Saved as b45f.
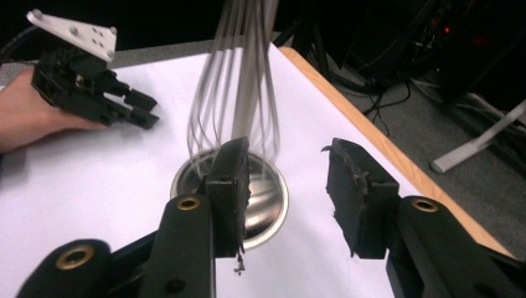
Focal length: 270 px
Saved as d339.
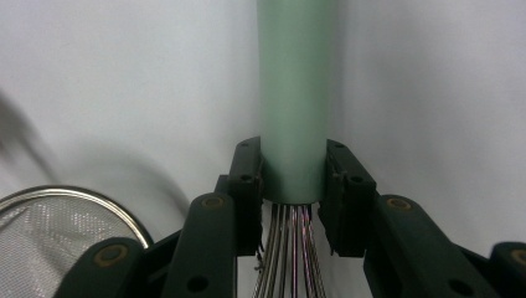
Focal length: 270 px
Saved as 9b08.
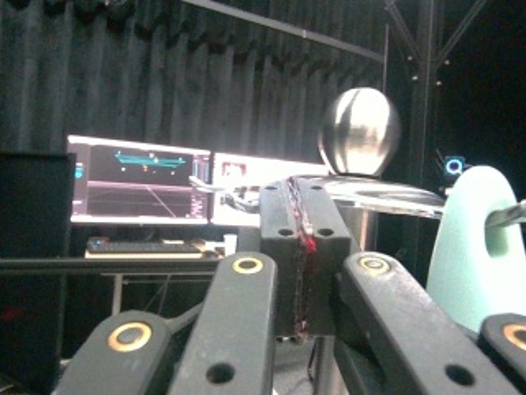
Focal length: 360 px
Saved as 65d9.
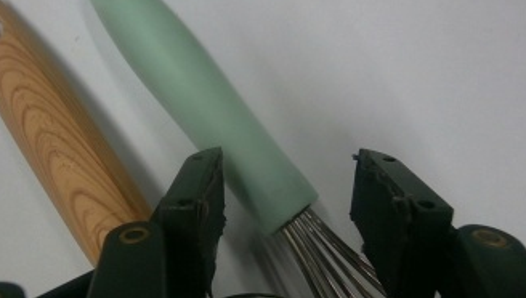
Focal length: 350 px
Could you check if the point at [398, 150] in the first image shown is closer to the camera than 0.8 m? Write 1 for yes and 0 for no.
1

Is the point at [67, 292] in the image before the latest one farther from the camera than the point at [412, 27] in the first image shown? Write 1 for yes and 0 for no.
1

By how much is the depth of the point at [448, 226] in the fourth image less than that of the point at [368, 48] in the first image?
1.44 m.

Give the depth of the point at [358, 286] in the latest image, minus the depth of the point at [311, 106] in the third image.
-2.19 m.

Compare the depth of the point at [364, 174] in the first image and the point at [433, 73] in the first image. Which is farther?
The point at [433, 73] in the first image.

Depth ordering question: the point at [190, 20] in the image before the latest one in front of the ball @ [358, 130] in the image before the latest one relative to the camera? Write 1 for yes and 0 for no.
0

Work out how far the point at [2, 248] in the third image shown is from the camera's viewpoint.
Around 1.60 m.

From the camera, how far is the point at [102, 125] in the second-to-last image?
Around 1.79 m.

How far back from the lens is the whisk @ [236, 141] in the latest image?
Around 0.12 m.

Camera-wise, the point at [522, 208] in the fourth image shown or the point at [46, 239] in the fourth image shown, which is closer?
The point at [46, 239] in the fourth image shown.

